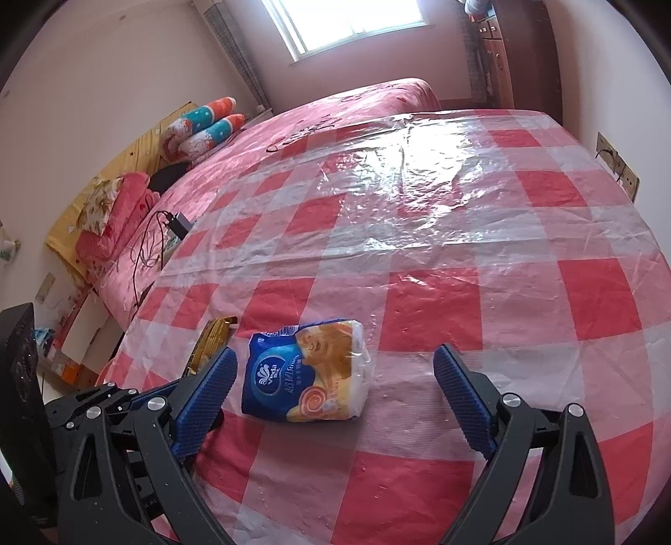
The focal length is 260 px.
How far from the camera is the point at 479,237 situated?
156 millimetres

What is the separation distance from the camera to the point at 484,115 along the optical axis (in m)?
0.273

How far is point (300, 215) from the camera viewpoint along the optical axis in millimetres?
261

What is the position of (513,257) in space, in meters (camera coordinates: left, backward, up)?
(-0.111, -0.136, 0.013)

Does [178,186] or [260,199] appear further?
[178,186]

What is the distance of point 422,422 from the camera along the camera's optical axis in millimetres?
103

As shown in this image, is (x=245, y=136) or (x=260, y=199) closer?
(x=260, y=199)

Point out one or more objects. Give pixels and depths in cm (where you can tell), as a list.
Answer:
- tissue pack (305,372): 12.5 cm
- bed (293,125)

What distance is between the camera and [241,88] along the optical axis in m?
2.266

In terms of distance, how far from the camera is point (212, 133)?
166.1 cm

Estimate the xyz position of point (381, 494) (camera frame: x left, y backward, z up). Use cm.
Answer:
(-2.0, -8.6, -9.9)

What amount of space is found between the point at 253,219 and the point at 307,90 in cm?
274.1

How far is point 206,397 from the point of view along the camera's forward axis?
7.9 centimetres

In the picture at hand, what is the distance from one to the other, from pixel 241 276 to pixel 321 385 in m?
0.152

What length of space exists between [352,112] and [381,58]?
169.8 centimetres

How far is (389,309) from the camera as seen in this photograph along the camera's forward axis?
0.497 feet

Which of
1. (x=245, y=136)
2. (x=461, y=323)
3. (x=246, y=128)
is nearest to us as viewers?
(x=461, y=323)

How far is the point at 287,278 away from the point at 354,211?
0.283 feet
